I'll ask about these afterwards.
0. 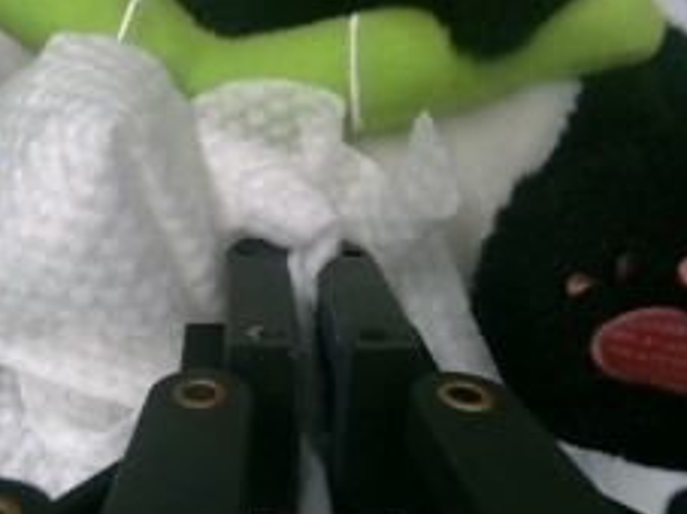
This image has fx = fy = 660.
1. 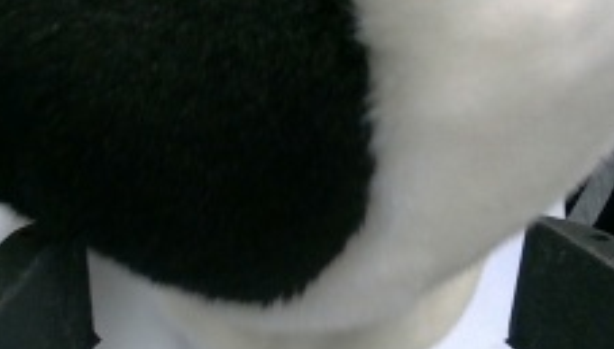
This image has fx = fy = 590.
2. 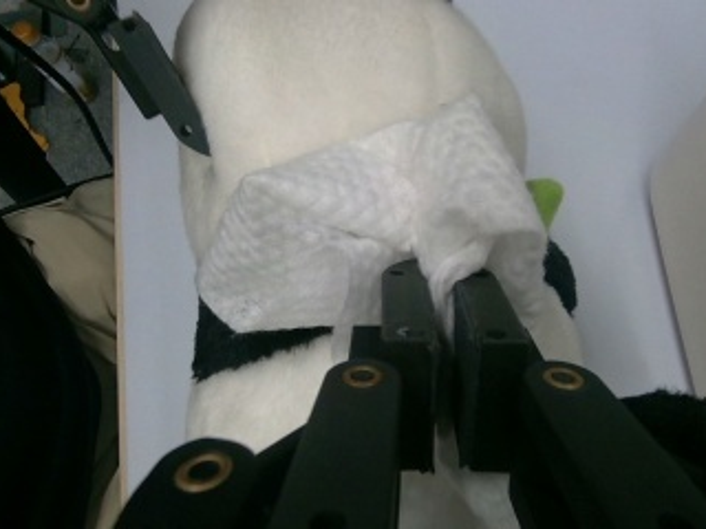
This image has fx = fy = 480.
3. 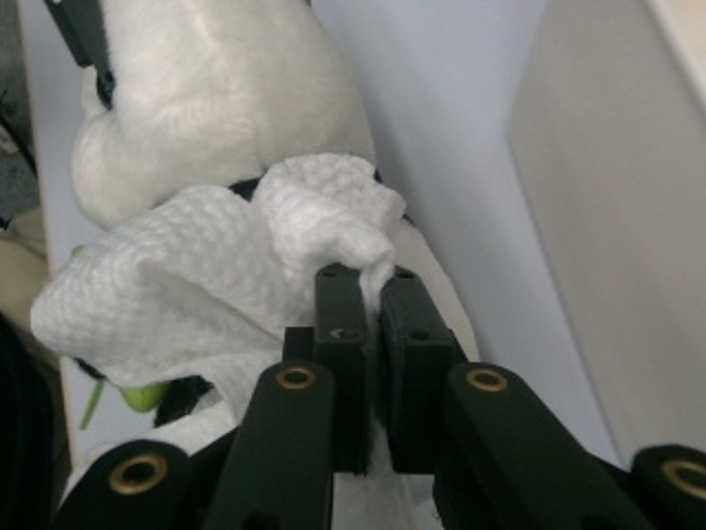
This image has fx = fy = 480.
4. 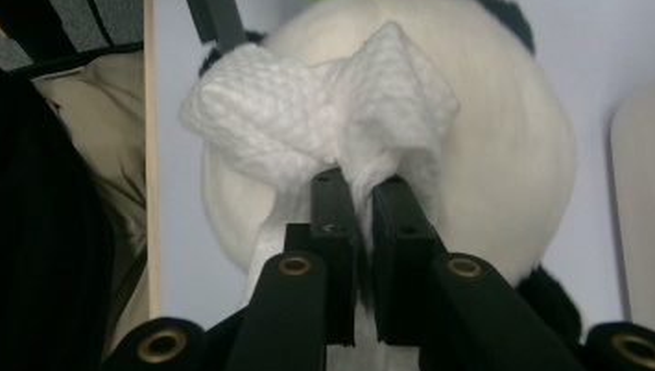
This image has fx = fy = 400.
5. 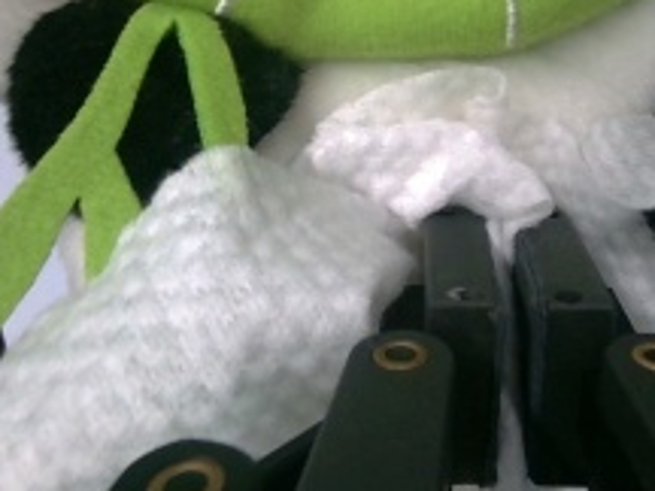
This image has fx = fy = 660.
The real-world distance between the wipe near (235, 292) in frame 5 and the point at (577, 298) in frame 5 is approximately four centimetres.
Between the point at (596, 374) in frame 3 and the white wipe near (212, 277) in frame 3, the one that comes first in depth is the white wipe near (212, 277) in frame 3.
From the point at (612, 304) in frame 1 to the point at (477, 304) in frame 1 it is eighteen centimetres.
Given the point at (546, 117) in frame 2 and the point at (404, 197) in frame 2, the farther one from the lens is the point at (546, 117) in frame 2.
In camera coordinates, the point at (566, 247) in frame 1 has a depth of nine centimetres.
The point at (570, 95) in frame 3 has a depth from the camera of twenty-one centimetres.
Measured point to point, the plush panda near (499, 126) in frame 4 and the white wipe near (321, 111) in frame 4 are five centimetres apart.
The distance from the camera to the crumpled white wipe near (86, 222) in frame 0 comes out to nine centimetres.
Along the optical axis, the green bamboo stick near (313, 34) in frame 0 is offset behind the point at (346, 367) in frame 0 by six centimetres.
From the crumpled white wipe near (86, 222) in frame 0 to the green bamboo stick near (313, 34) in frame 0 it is seven centimetres.
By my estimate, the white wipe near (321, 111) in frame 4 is eleven centimetres from the camera.
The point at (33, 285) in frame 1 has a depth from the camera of eight centimetres.
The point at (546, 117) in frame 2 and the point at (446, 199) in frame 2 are twenty-one centimetres apart.
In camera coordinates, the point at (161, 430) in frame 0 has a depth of six centimetres.
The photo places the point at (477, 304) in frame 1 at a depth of twenty-five centimetres.
